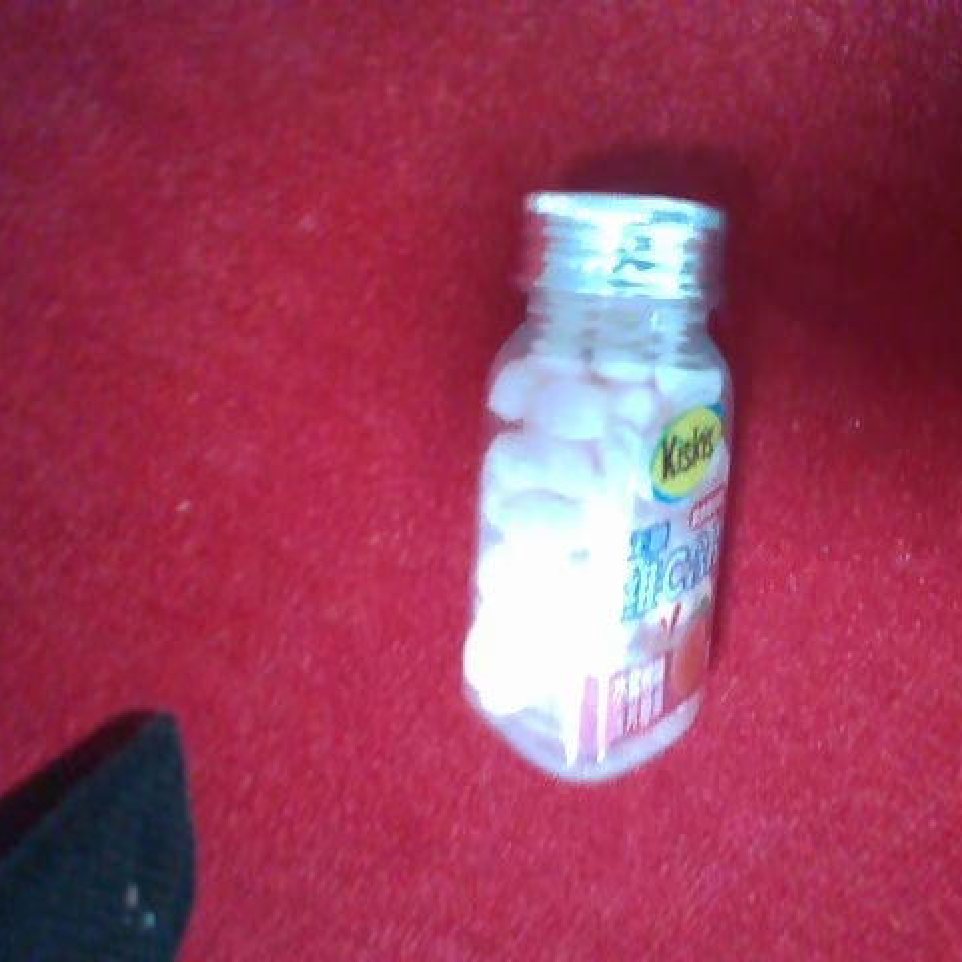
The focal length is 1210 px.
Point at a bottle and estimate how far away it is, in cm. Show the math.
Position in the image: (606, 419)
Opposite edges: (576, 778), (629, 197)
Size in pixels = sqrt((629 - 576)^2 + (778 - 197)^2) = 583 px
True size: about 8.6 cm
Distance = focal length * true size / size in pixels = 1210 * 8.6 / 583 = 17.8 cm
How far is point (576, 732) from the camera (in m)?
0.179
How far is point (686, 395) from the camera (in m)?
0.179
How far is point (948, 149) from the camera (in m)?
0.203
